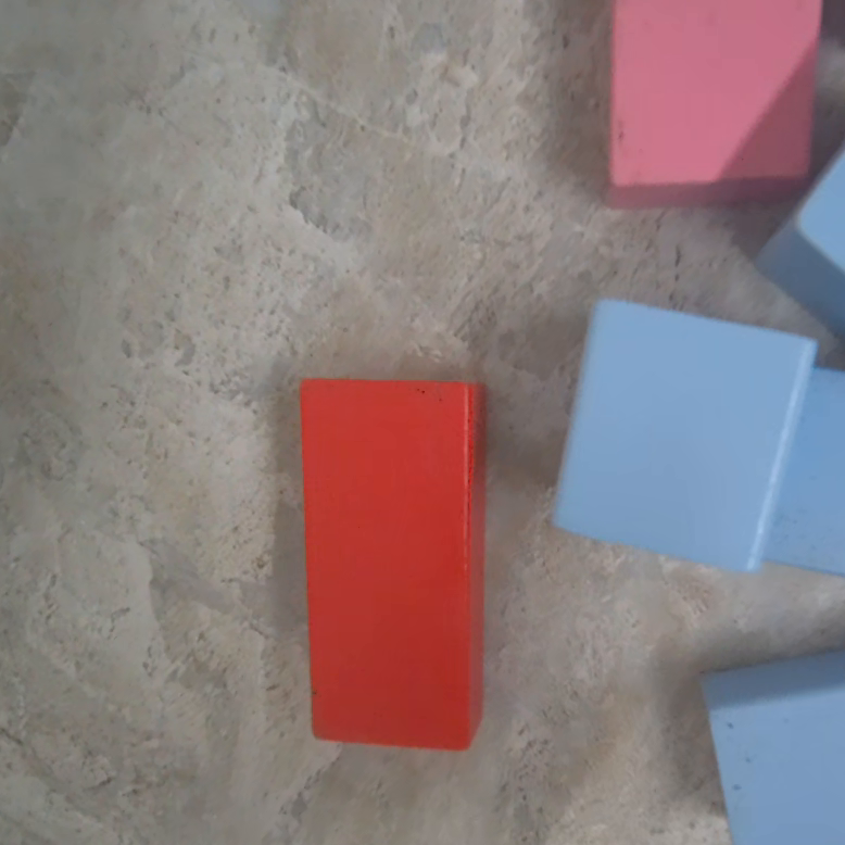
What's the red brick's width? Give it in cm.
3.0
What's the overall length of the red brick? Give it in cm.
5.8
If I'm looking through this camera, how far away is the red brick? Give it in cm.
12.1
